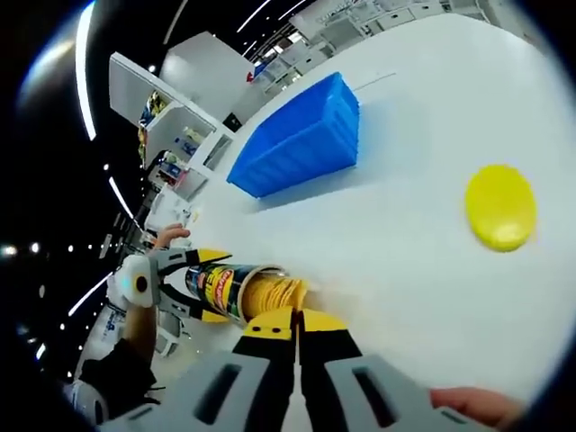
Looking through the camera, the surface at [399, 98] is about 0.221 m away.
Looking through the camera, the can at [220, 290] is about 0.170 m away.
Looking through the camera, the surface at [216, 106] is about 2.498 m away.
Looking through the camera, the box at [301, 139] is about 0.210 m away.
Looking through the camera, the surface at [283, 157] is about 0.248 m away.
